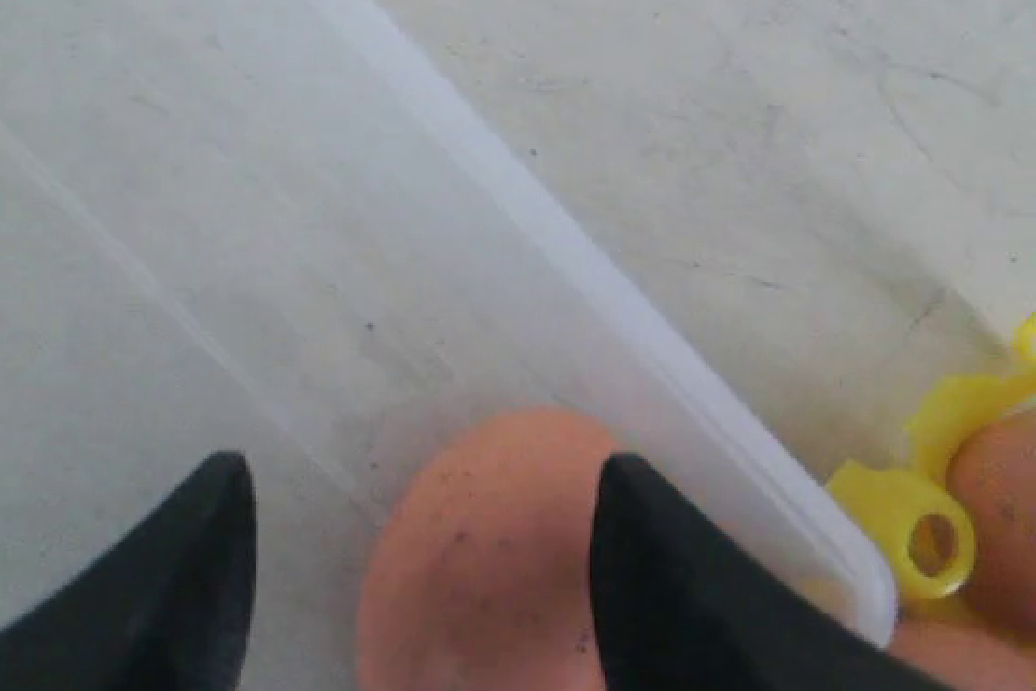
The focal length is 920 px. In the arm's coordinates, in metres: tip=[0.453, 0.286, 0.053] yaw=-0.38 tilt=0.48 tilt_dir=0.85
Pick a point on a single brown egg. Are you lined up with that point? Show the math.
Single brown egg: at (476, 613)
Where the gripper would land: (411, 499)
Error right in the image ≈ 0.008 m
Error up in the image ≈ -0.014 m
Image right, in the arm's axes = (cos(yaw), sin(yaw)) = (cos(-0.38), sin(-0.38)) = (0.929, -0.371)
Image up, in the arm's axes = (-sin(yaw), cos(yaw)) = (0.371, 0.929)
Move = error right × image right + error up × image up = 0.008 × (0.929, -0.371) + (-0.014) × (0.371, 0.929) = (0.002, -0.016) m
New position = tip + move = (0.453, 0.286) + (0.002, -0.016) = (0.455, 0.270) m
Length of the move = √(0.002² + (-0.016)²) = 0.016 m
Lined up (within 0.02 m)? 0.016 < 0.02, so yes
